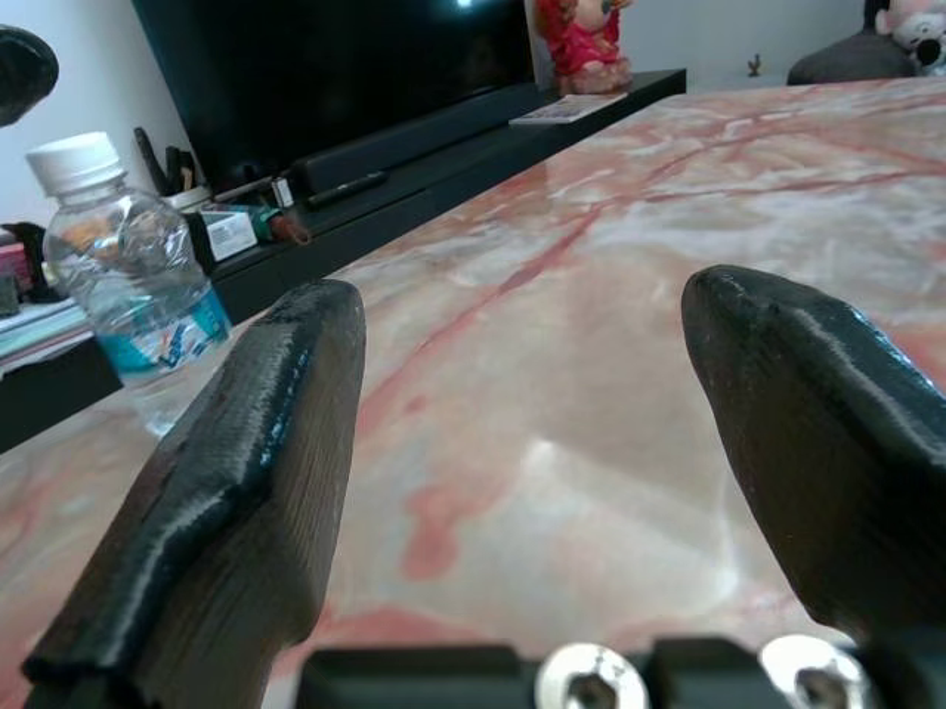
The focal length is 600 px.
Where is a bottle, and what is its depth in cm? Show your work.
Position in the image: (126, 276)
Endpoints: (78, 305), (189, 233)
Apparent size = √((189 − 78)² + (305 − 233)²) = 132 px
Real size ≈ 5.2 cm
Distance from the camera = focal length × real size / apparent size = 600 × 5.2 / 132 = 23.6 cm
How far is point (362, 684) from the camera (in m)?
0.049
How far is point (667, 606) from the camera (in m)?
0.175
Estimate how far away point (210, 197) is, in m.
1.034
